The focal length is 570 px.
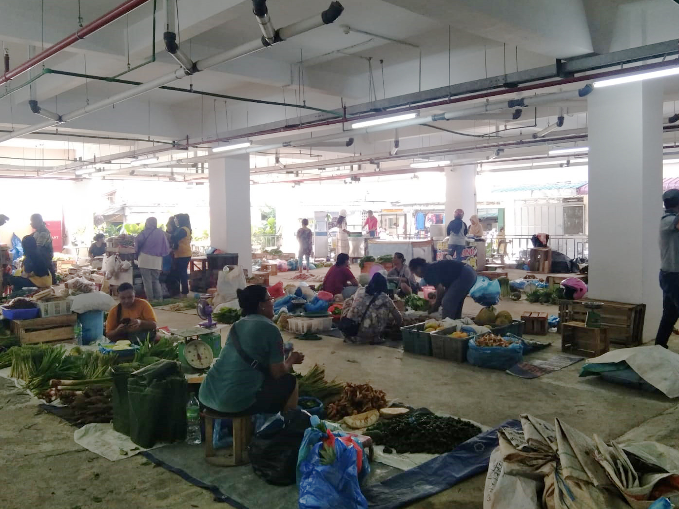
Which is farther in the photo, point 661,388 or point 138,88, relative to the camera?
point 138,88

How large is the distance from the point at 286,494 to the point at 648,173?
275 inches

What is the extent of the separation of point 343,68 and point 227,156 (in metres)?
5.44

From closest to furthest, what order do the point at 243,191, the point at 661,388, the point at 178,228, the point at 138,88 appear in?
the point at 661,388, the point at 138,88, the point at 178,228, the point at 243,191

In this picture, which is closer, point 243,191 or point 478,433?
point 478,433

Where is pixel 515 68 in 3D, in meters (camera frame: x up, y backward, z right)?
(3.22, -9.98, 3.05)

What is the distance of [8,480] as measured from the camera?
4222mm

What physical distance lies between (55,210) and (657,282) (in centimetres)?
2754

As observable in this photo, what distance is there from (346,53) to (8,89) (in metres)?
6.08

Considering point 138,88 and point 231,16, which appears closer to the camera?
point 231,16

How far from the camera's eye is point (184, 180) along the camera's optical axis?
1073 inches

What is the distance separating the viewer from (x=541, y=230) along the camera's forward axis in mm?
25386

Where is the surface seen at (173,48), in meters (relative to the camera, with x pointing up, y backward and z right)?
(2.23, -6.20, -1.79)

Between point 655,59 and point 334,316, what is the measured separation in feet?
20.5

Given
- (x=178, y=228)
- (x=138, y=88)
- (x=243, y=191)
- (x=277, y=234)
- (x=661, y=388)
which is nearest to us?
(x=661, y=388)

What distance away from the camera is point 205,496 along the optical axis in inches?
154

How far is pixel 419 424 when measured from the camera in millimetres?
4877

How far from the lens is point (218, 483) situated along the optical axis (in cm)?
404

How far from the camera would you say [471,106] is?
11.4 m

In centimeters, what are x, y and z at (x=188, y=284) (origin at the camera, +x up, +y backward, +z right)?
(-77, -1454, -383)

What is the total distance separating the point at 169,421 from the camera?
15.6ft

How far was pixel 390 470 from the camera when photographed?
4.27 meters

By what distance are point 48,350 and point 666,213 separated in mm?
7611
